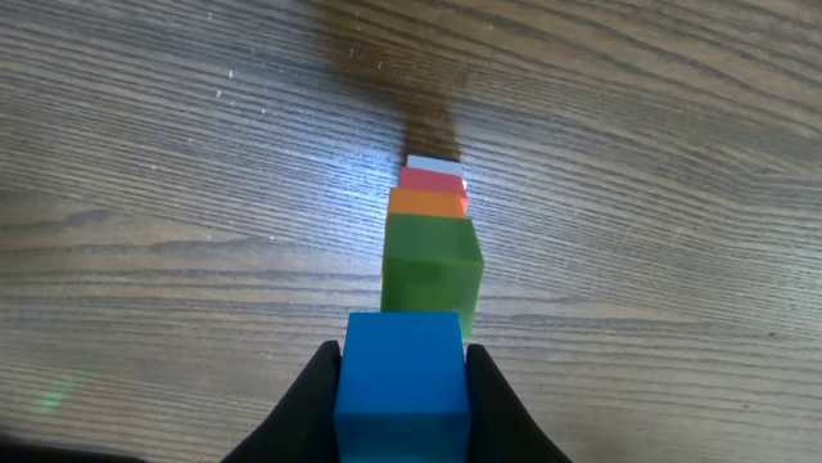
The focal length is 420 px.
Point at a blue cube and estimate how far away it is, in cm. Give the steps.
Pixel: (401, 409)
Endpoints: (338, 387), (466, 387)
Apparent size = 466 - 338 = 128 px
True size ≈ 2.4 cm
Depth = focal length × true size / apparent size = 420 × 2.4 / 128 = 7.9 cm
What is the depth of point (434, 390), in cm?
7.8
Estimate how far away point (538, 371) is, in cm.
26.4
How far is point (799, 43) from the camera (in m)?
0.180
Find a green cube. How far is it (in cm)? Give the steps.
Pixel: (432, 256)
Endpoints: (383, 270), (480, 279)
Apparent size = √((480 - 383)² + (279 - 270)²) = 97 px
True size ≈ 2.7 cm
Depth = focal length × true size / apparent size = 420 × 2.7 / 97 = 11.7 cm
